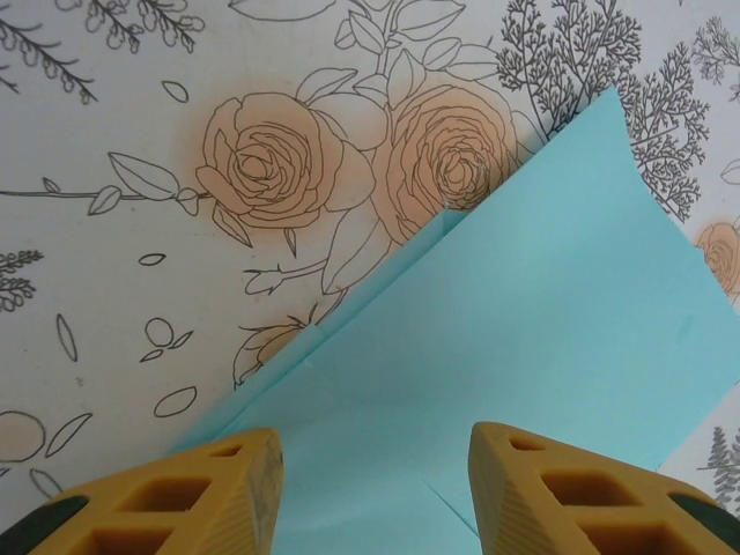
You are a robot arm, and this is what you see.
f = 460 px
fingers to the partly folded light-blue paper sheet at (520, 347) how far
(in mm) Number only. -> 48
